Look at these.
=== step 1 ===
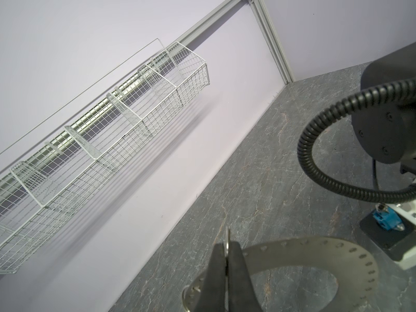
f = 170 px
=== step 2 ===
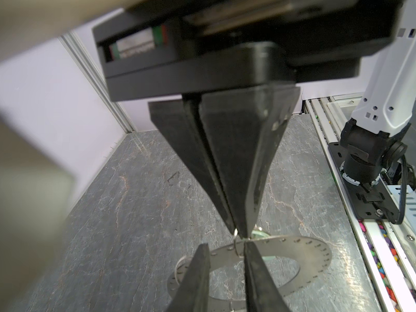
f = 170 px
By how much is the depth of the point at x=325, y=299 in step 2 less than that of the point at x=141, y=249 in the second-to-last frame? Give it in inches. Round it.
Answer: 13
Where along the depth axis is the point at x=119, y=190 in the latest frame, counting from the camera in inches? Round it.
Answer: 22
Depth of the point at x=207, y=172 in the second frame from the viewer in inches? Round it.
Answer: 3
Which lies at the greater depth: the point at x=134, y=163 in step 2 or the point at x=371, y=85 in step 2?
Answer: point at x=134, y=163 in step 2
